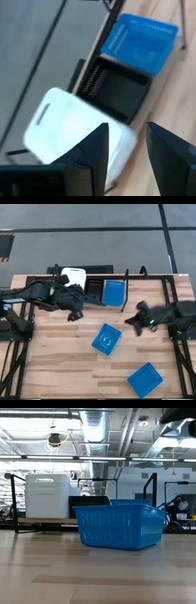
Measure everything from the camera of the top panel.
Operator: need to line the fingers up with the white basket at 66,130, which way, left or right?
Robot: Left.
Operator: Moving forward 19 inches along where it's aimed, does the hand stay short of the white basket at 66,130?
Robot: No.
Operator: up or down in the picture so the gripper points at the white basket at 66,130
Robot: Down.
